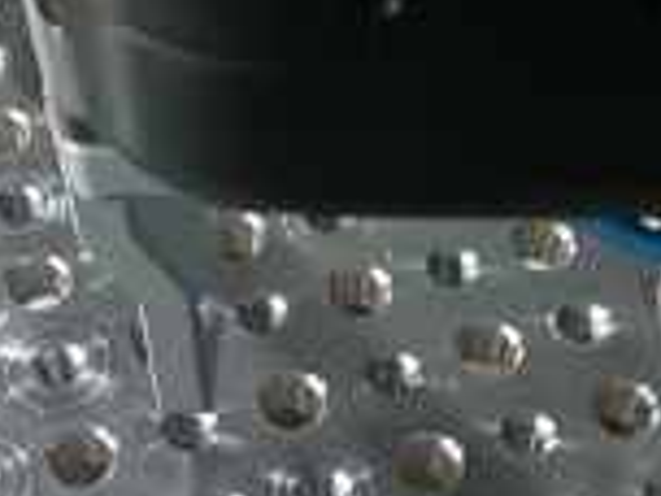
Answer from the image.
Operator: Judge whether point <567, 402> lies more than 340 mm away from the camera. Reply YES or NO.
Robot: NO
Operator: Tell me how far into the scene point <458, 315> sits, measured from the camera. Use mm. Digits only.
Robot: 184
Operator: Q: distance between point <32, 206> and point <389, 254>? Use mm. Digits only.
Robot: 52
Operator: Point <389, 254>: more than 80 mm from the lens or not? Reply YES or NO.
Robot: YES
